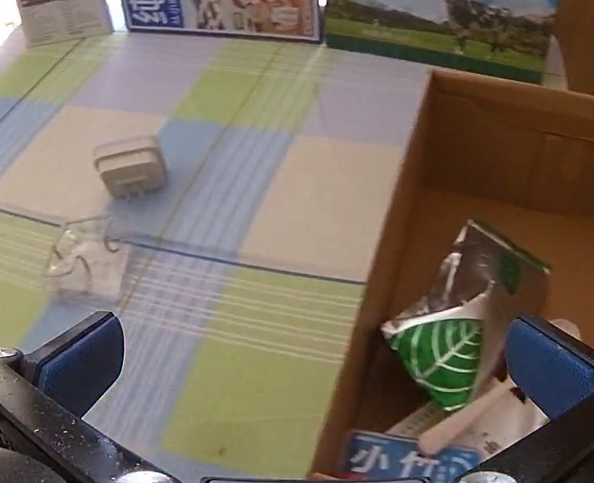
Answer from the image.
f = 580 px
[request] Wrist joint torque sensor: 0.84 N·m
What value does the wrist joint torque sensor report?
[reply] The wrist joint torque sensor reports 0.84 N·m.
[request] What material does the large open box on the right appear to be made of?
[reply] Brown cardboard
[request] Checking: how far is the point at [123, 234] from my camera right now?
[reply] Approx. 51.8 centimeters.
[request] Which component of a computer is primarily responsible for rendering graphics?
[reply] The graphics processing unit
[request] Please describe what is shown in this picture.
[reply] A gripper is positioned above a table with a checked covering, on which there are a plug, a small clear item and an open box containing a leaf-printed packet and other items.
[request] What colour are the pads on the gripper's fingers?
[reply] The pads on the gripper's fingers are blue.
